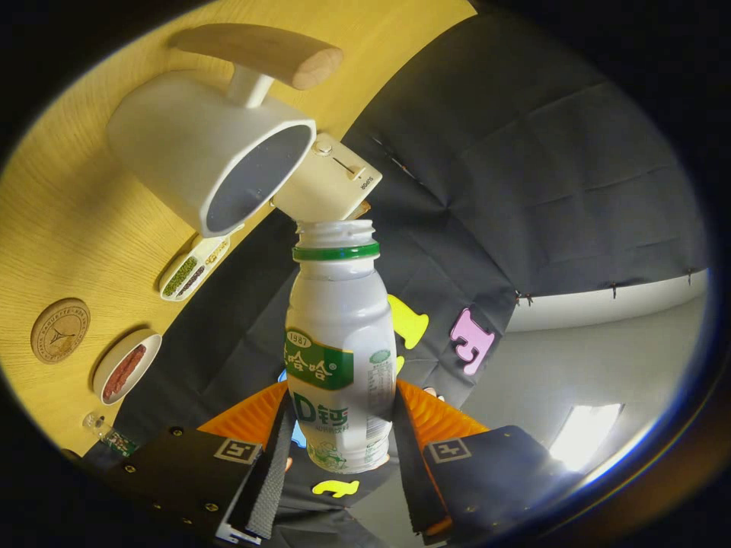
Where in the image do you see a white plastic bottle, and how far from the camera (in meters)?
[341, 342], 0.098 meters

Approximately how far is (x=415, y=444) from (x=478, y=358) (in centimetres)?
147.7

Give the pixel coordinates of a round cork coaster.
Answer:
(61,330)

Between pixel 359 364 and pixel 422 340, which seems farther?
pixel 422 340

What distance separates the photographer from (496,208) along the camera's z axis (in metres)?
1.128

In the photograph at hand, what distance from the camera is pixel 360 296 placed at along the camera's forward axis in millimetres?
103

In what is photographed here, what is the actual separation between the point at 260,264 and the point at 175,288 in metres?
0.414

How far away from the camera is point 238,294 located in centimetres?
73.1

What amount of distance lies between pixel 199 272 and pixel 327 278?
0.491 metres

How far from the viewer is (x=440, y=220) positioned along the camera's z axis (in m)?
1.346

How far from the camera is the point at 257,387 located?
69.0cm

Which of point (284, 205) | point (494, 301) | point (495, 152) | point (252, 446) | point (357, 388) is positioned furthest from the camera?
point (494, 301)

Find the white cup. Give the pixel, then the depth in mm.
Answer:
(212, 148), 80 mm

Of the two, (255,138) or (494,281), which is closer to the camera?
(255,138)

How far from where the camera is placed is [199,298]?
2.180 feet

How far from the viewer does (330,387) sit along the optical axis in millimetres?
100

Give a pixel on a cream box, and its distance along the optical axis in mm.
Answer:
[330,183], 552 mm

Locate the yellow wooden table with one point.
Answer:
(75, 221)

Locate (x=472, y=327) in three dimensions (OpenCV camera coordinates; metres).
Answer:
(0.617, 0.344, 1.311)

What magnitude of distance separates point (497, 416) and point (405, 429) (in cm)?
263.9

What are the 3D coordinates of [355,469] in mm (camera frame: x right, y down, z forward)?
(-3, 147, 115)

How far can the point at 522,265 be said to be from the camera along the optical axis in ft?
4.550
